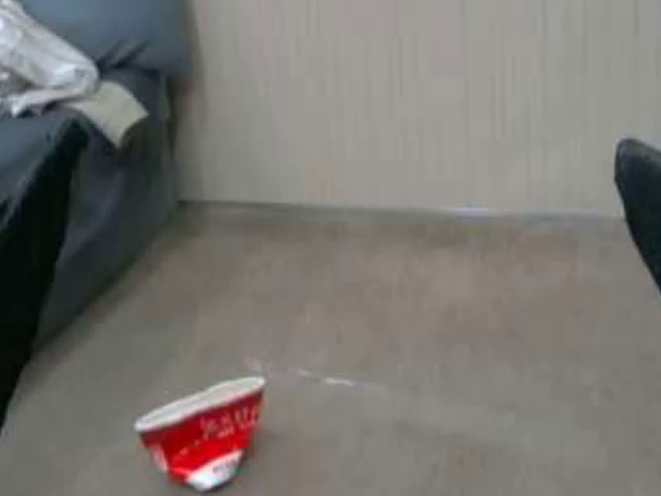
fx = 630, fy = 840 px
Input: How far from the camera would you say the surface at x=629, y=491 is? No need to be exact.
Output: Approximately 70 cm.
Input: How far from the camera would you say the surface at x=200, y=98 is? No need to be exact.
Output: Approximately 131 cm.
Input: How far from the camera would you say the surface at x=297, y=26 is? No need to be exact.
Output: Approximately 119 cm.
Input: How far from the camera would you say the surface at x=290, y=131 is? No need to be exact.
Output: Approximately 127 cm.
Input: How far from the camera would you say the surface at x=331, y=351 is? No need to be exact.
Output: Approximately 95 cm.
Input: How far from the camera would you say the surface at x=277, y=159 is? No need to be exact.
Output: Approximately 130 cm.
